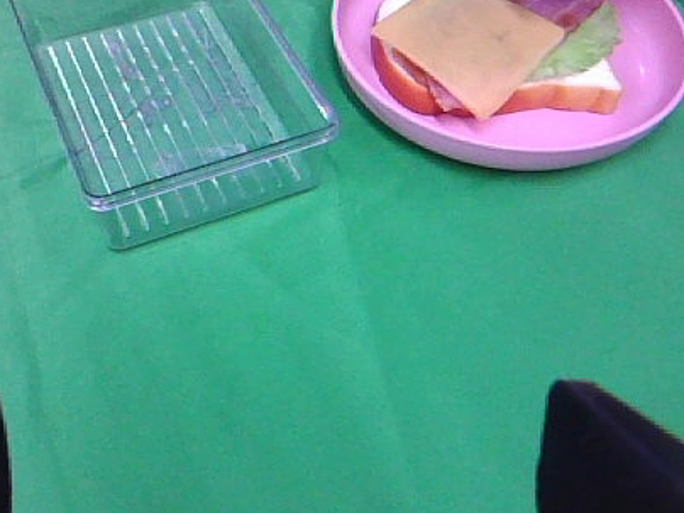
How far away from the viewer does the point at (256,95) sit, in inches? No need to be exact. ~19 in
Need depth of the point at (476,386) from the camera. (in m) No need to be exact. ~0.40 m
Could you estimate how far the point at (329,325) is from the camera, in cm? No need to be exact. ~41 cm
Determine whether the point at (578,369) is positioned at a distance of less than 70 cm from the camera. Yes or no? Yes
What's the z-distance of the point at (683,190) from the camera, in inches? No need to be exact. ~19 in
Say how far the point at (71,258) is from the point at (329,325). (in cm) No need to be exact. ~14 cm
